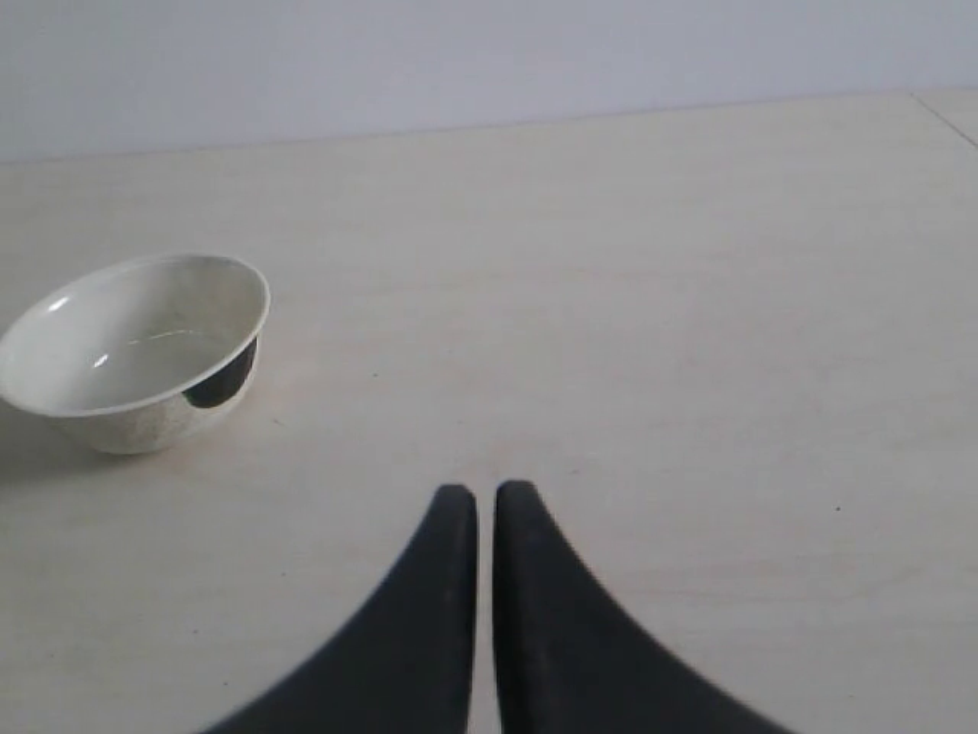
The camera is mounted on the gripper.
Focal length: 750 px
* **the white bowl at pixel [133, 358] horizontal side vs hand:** left
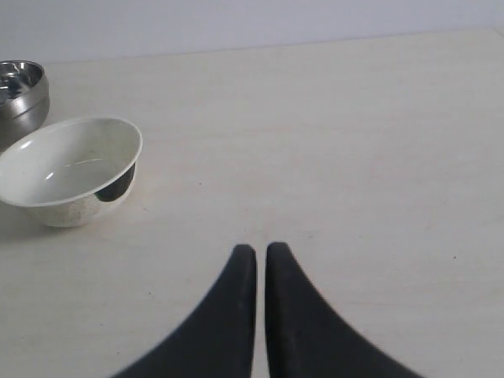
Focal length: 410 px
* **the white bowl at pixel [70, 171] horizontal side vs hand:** left
